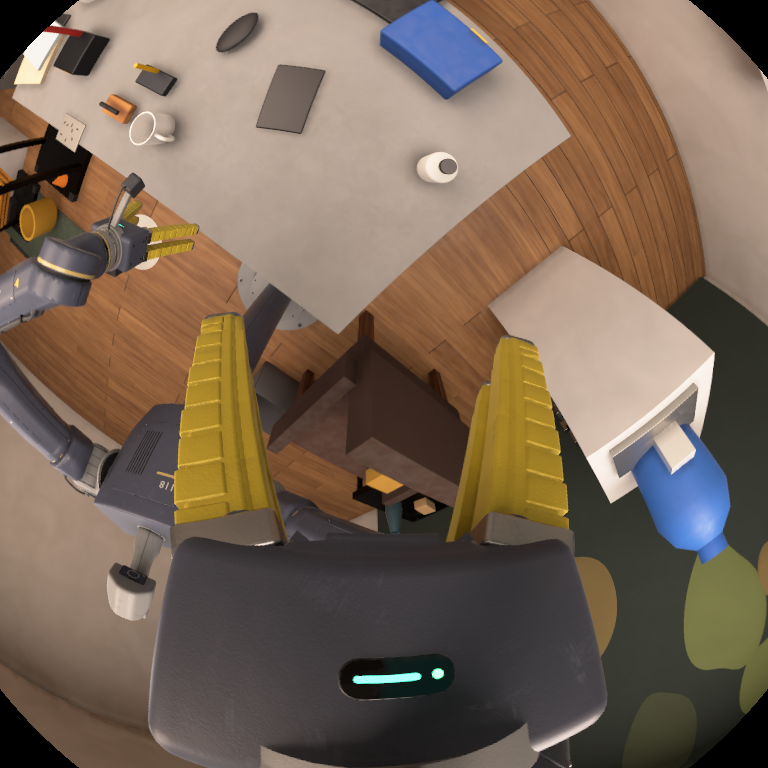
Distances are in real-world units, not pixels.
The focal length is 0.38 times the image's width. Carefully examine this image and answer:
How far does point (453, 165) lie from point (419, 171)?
5.82 inches

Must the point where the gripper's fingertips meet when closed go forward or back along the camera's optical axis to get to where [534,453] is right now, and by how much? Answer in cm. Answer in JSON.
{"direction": "back", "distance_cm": 6.8}

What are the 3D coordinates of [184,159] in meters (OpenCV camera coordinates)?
(-0.516, -0.581, 0.482)

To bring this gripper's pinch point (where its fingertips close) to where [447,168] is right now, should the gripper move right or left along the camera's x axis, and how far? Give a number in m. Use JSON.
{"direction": "right", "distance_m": 0.123}

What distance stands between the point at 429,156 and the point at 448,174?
0.241 feet

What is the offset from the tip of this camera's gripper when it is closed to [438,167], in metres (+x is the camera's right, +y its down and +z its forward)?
(0.111, -0.402, 0.309)

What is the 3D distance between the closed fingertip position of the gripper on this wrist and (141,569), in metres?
0.612

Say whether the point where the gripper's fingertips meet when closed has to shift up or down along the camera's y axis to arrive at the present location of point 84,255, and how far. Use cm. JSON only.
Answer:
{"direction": "up", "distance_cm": 12.6}

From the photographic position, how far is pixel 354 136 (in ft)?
1.680

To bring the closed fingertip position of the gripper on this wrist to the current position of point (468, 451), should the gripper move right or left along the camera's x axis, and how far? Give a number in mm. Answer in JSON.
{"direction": "right", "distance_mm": 44}

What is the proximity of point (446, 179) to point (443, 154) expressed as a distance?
0.179ft

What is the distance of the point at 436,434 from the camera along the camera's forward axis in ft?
3.772

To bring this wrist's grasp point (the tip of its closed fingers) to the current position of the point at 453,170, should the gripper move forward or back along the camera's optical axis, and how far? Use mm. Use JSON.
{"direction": "forward", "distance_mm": 289}

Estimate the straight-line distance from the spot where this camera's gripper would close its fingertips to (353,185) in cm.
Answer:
64.4

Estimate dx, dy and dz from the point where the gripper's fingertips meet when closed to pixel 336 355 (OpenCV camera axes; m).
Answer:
(-0.288, -0.163, 1.665)

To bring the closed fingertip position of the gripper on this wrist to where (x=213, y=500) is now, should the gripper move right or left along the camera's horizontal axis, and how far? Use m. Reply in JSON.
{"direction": "left", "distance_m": 0.032}

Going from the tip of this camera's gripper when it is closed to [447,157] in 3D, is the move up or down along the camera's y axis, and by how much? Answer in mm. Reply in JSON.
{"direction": "up", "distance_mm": 429}

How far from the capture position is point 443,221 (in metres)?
0.657

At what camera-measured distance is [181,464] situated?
0.197 feet

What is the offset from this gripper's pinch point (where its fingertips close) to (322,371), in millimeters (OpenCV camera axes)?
(-392, -67, 1739)
